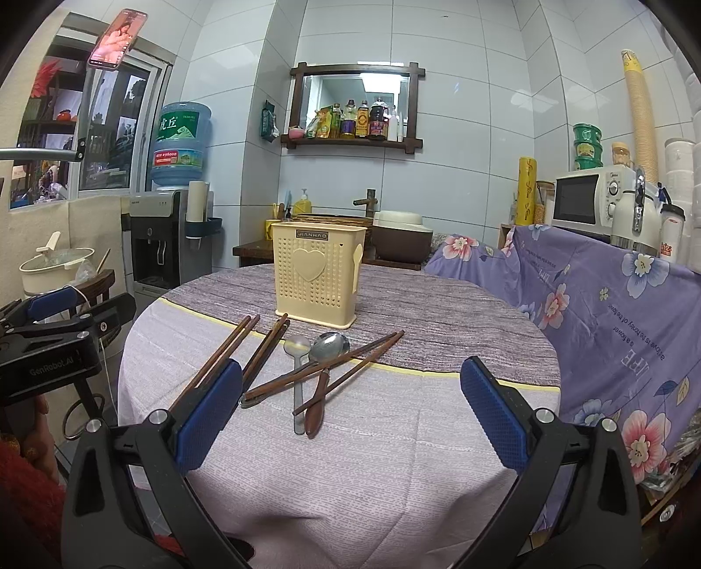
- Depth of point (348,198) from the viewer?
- 141.9 cm
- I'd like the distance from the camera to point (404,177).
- 134.7 cm
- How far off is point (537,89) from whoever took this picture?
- 96.9 cm
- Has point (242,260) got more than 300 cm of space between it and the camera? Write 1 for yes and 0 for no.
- 0
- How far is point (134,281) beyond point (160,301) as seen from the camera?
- 52.2 cm
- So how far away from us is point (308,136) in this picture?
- 127.7 cm
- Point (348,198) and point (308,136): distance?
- 41.0 cm
